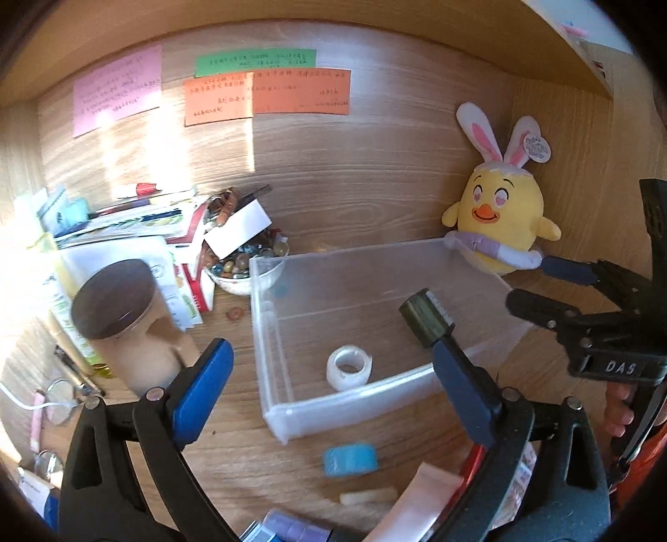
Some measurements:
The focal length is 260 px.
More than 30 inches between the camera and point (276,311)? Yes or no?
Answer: No.
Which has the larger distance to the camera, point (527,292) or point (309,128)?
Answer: Point (309,128).
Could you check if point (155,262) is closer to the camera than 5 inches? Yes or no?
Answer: No.
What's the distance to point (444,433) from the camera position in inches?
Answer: Around 7.1 inches.
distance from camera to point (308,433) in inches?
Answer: Around 7.2 inches.
